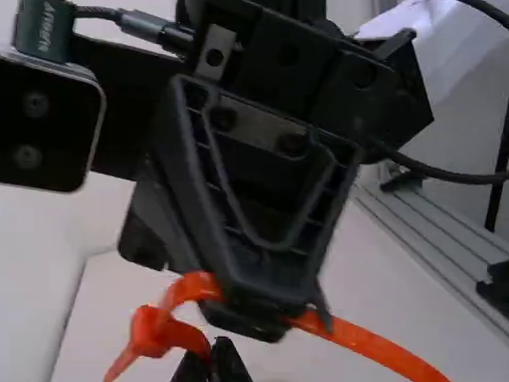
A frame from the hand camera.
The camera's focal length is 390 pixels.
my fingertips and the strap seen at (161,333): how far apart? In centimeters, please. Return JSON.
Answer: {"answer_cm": 2.2}
